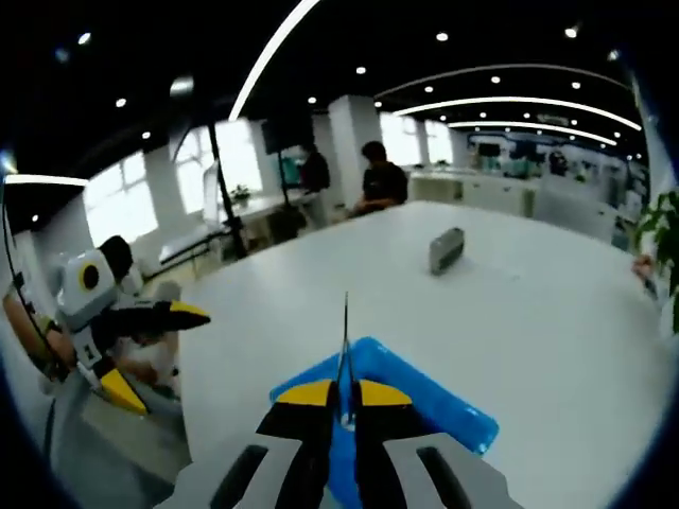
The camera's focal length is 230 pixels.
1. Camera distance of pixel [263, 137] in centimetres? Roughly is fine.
166
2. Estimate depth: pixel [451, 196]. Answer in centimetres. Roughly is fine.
264
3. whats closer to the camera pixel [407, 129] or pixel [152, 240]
pixel [152, 240]
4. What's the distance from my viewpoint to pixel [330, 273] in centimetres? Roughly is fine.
51
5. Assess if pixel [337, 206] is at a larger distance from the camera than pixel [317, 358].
Yes.
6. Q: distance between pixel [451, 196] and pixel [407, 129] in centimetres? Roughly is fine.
321
